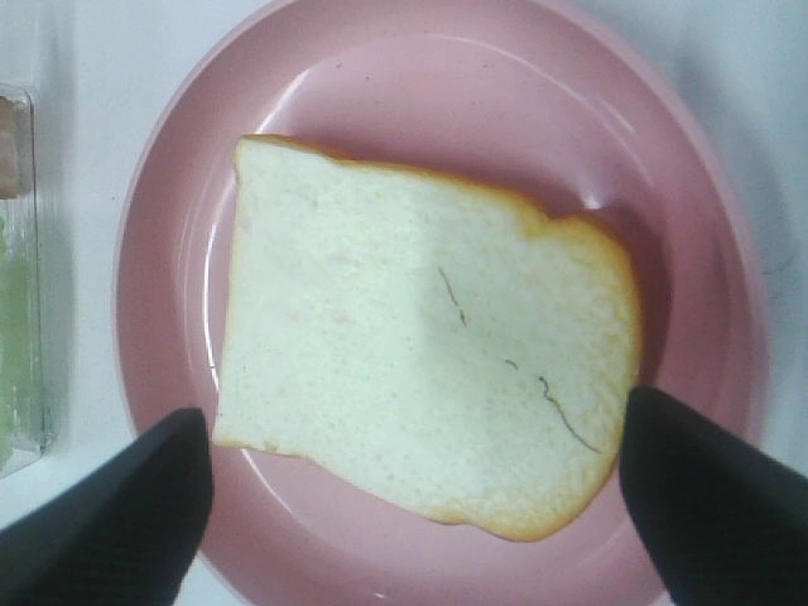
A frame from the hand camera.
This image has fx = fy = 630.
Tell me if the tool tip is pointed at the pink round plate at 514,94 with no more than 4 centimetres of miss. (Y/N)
N

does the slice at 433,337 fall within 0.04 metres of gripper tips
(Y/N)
N

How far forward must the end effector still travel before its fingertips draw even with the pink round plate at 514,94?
9.0 centimetres

